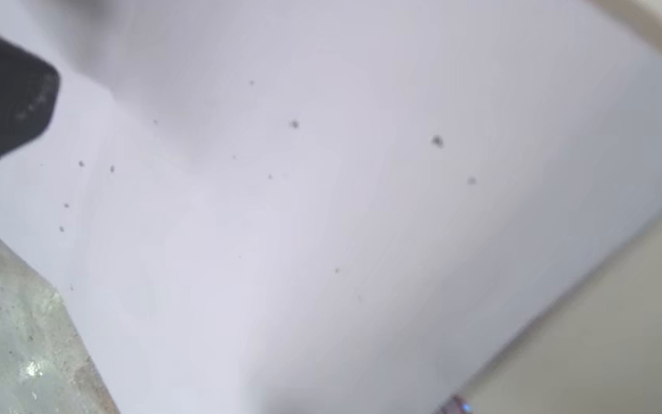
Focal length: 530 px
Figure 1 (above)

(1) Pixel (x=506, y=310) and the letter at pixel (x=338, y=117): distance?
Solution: Approximately 3 cm
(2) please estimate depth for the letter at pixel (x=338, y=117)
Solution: Approximately 8 cm
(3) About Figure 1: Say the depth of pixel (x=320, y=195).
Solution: Approximately 8 cm
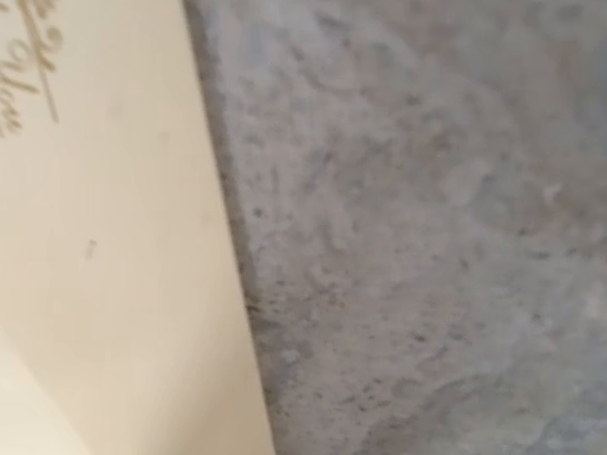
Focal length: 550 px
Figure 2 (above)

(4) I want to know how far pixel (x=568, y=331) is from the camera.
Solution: Approximately 9 cm
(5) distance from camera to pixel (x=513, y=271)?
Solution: Approximately 9 cm
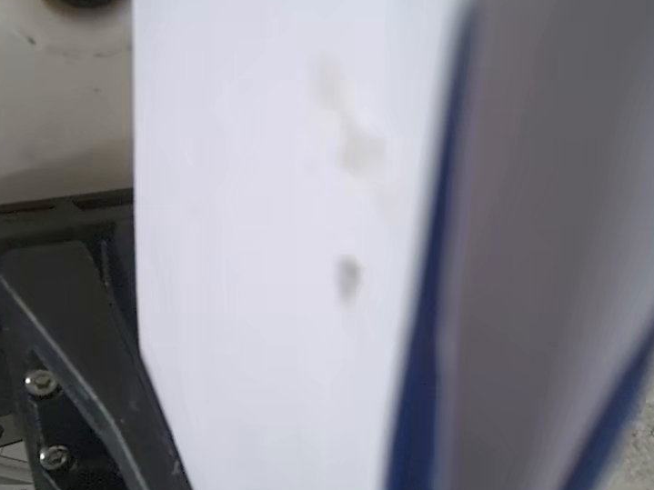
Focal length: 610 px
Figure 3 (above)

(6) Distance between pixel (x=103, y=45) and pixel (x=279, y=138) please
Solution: Approximately 9 cm
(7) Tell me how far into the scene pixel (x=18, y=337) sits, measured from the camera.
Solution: Approximately 13 cm
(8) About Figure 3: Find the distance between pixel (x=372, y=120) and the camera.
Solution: Approximately 4 cm
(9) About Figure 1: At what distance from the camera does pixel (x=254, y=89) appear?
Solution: Approximately 8 cm
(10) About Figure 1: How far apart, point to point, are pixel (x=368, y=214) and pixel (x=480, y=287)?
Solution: Approximately 2 cm
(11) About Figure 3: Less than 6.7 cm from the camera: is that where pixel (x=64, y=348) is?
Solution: No
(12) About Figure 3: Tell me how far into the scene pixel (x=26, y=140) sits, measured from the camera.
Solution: Approximately 15 cm
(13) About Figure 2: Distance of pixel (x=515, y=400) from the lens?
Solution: Approximately 9 cm
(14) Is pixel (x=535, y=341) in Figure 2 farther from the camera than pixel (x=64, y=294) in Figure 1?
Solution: No
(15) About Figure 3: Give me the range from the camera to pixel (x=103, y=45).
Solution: Approximately 13 cm
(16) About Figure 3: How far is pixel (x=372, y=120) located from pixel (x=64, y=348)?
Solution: Approximately 10 cm
